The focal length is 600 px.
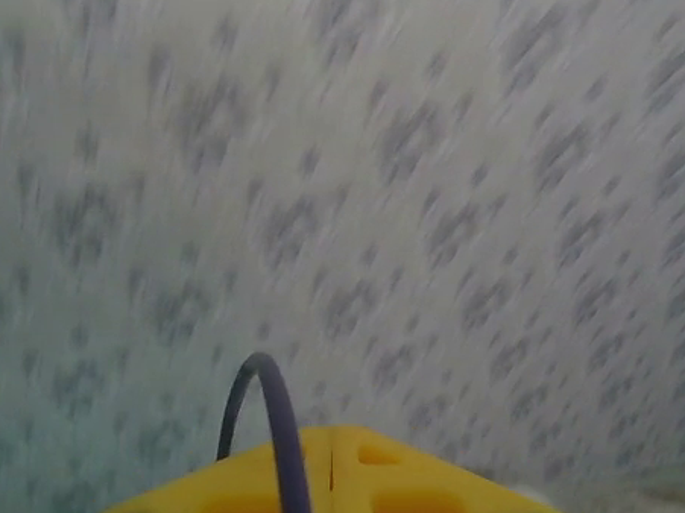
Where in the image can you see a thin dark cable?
(287, 443)

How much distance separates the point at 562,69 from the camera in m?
0.351

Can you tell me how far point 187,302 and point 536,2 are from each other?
26.4 centimetres

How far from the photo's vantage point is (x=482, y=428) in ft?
1.930

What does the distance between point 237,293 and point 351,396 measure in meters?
0.159

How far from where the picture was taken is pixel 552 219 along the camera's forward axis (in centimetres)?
43.1

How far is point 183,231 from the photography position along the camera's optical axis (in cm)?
33.4

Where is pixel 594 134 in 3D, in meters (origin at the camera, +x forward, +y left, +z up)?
(0.393, -0.165, 0.080)

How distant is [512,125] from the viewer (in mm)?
365

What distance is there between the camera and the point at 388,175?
0.357 meters

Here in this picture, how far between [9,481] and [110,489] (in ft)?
0.239

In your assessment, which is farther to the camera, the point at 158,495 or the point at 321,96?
the point at 321,96

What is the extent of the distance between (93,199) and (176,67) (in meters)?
0.083

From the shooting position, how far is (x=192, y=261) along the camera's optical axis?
0.349 meters

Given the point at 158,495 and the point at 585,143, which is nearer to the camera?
the point at 158,495

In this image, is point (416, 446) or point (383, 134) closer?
point (383, 134)

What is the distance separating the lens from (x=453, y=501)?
0.233 feet

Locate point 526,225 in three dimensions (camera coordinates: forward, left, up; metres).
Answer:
(0.425, -0.130, 0.022)
